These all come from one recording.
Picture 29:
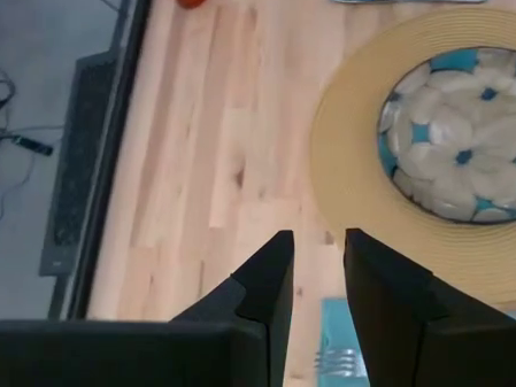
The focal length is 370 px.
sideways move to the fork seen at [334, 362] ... 1.7 inches to the right
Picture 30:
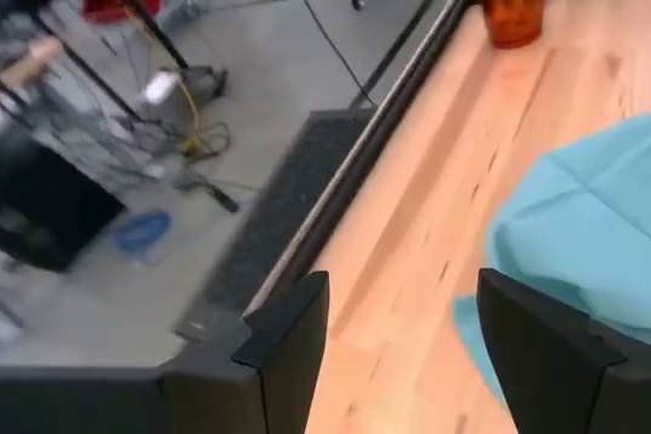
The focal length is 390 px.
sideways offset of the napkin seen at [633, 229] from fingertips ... 6.5 inches to the right
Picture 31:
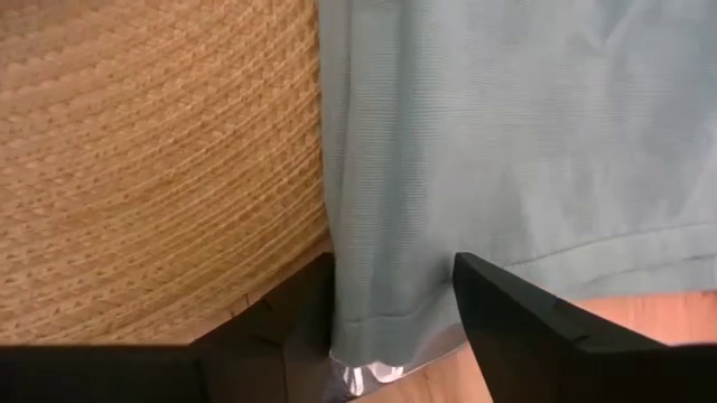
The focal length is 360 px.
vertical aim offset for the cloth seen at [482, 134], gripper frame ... 1.4 inches up
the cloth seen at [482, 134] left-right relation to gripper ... Right
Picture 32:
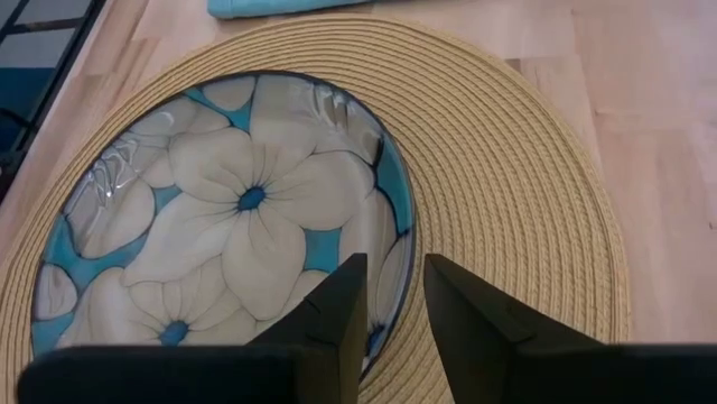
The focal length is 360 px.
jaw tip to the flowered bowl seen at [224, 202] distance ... 5.6 inches
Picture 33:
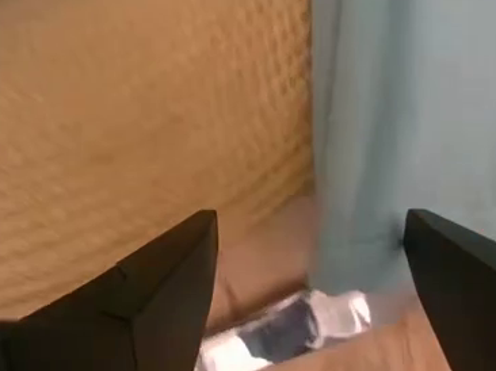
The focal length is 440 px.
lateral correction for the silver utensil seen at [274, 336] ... 0.4 inches to the left
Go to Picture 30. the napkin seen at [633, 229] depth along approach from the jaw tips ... 5.7 inches
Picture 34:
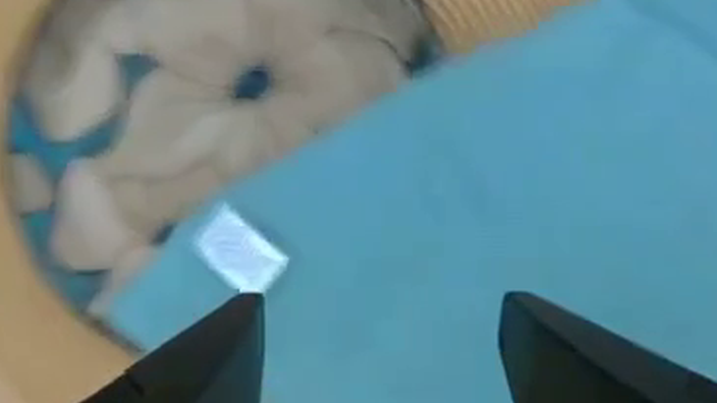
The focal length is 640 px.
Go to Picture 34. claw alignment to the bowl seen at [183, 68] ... 3.1 inches to the left, then 0.4 inches up
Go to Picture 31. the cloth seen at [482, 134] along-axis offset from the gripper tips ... 0.7 inches
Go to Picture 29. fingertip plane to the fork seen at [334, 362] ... 8.6 inches
